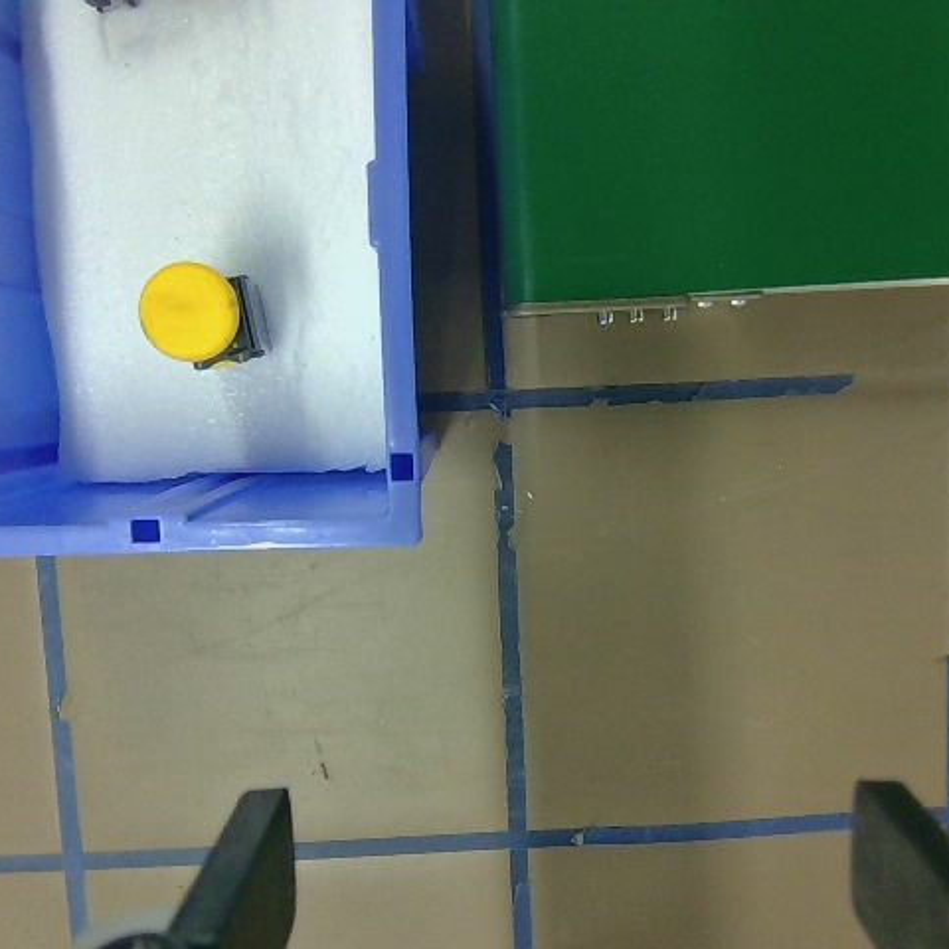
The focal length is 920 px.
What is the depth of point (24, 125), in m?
0.43
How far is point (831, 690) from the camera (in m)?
0.49
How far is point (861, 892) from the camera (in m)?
0.14
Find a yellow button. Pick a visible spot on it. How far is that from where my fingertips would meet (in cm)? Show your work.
Where the fingertips would meet: pixel (564, 806), depth ≈ 16.0 cm
Yellow button: pixel (186, 307), depth ≈ 36.1 cm
Forward = object depth - fingertip depth = 36.1 - 16.0 = 20.1 cm
Right of the fingertips ≈ -13.3 cm
Down from the fingertips ≈ -12.5 cm
Distance = sqrt(forward^2 + right^2 + down^2) = sqrt(20.1^2 + (-13.3)^2 + (-12.5)^2) = 27.2 cm
